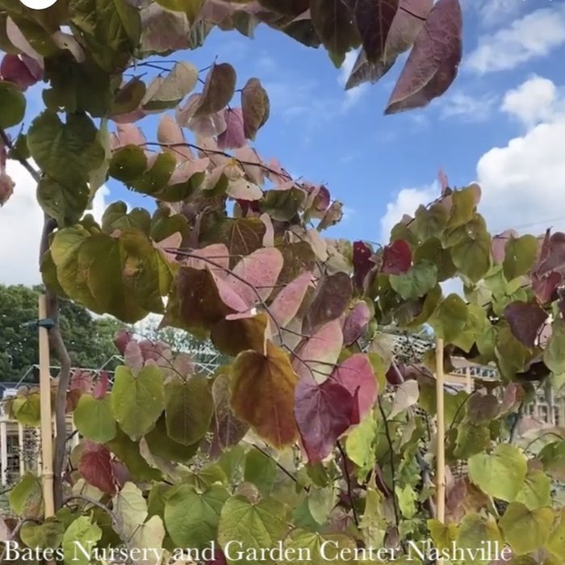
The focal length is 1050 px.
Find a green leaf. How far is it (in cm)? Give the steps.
Location: (65, 147)
Endpoints: (33, 120), (94, 169)
Apparent span = √((94 − 33)² + (169 − 120)²) = 78 px
Actual span ≈ 9.7 cm
Depth = focal length × actual span ÷ apparent span = 1050 × 9.7 ÷ 78 = 130.6 cm
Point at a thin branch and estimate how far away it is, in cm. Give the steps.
Location: (391, 461)
Endpoints: (378, 396), (398, 527)
Apparent span = √((398 − 378)² + (527 − 396)²) = 133 px
Actual span ≈ 27.1 cm
Depth = focal length × actual span ÷ apparent span = 1050 × 27.1 ÷ 133 = 213.9 cm
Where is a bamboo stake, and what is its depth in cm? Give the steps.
Location: (45, 414)
Endpoints: (42, 295), (48, 516)
Apparent span = √((48 − 42)² + (516 − 295)²) = 221 px
Actual span ≈ 32.5 cm
Depth = focal length × actual span ÷ apparent span = 1050 × 32.5 ÷ 221 = 154.4 cm
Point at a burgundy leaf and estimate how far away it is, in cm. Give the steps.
Location: (321, 416)
Endpoints: (318, 462), (326, 380)
Apparent span = √((326 − 318)² + (462 − 380)²) = 82 px
Actual span ≈ 9.7 cm
Depth = focal length × actual span ÷ apparent span = 1050 × 9.7 ÷ 82 = 124.2 cm
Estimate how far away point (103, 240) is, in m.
1.32
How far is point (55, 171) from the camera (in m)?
1.31
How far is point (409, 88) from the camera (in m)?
1.02
